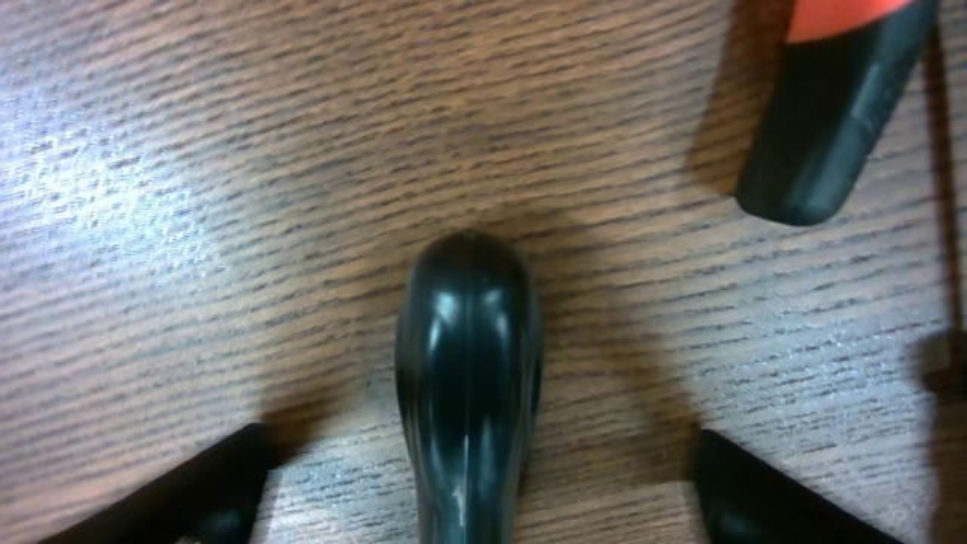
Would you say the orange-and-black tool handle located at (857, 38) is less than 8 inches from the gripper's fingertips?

yes

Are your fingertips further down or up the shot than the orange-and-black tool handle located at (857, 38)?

down

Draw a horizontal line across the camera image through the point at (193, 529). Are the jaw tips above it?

yes

